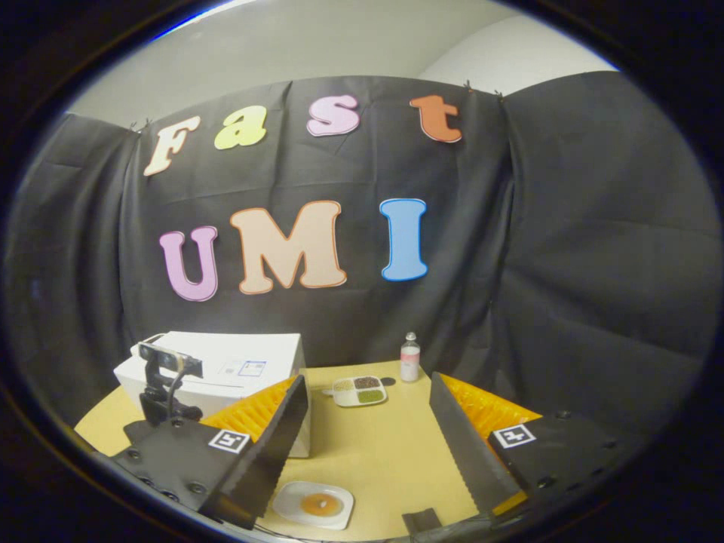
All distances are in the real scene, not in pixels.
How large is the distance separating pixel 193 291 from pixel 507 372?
1231 millimetres

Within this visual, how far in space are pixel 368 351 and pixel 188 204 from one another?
34.66 inches

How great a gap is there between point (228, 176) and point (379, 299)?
2.311 ft

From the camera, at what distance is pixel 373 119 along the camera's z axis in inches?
27.17

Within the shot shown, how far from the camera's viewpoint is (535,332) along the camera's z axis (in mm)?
619

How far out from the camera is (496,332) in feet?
2.585

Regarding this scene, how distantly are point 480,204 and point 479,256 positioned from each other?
214mm

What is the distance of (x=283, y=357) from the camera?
0.439 metres

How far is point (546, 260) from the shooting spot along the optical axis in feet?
1.922

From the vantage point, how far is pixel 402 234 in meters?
0.744

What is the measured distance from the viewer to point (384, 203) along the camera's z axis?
0.724 m

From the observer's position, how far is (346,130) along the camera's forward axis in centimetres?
69.5

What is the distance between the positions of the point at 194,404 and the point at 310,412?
0.335m

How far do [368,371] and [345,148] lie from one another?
84.6 centimetres

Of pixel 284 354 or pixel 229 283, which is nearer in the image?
pixel 284 354

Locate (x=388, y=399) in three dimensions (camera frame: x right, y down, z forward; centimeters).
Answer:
(7.4, 40.2, 57.4)

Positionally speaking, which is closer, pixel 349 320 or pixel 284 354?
pixel 284 354

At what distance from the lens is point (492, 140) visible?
2.278 feet

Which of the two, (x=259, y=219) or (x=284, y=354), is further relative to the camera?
(x=259, y=219)

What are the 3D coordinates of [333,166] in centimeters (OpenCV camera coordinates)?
(-9.1, -38.5, 69.8)

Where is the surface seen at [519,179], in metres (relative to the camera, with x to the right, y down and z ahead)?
(0.569, -0.382, 0.666)
